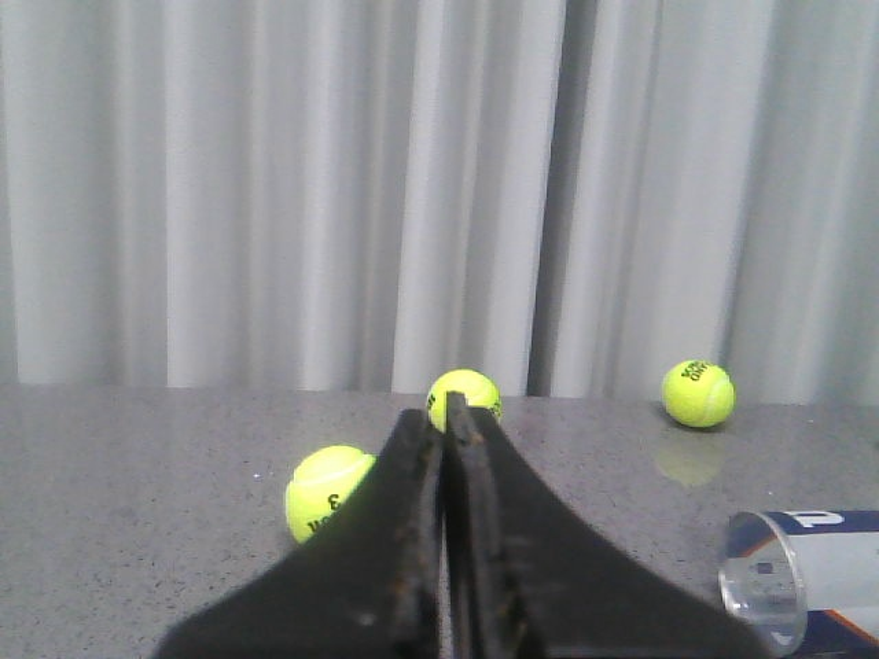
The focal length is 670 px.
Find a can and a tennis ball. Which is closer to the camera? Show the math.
Can: at (798, 577), depth ≈ 35.4 cm
Tennis ball: at (331, 472), depth ≈ 42.4 cm
Comparison: 35.4 < 42.4
Closer to the camera: can
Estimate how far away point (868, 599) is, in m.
0.355
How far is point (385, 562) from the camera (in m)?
0.070
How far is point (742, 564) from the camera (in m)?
0.424
